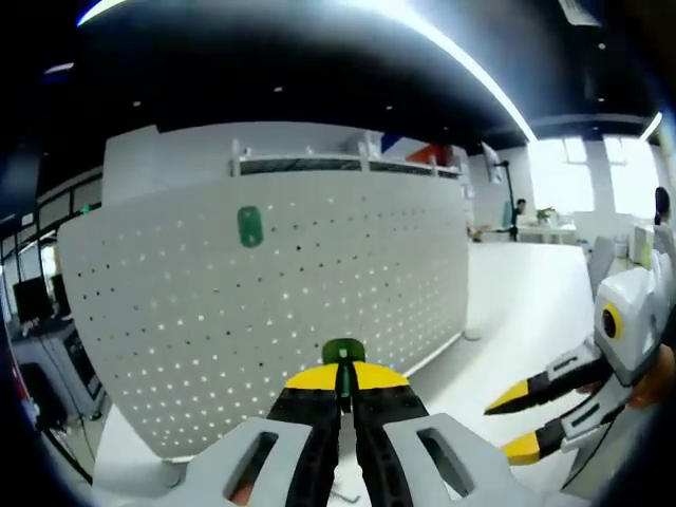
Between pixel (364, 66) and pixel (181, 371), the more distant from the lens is pixel (364, 66).
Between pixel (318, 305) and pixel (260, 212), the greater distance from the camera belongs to pixel (318, 305).
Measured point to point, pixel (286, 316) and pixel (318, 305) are 0.043 m apart.
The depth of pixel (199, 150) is 2.088 m.
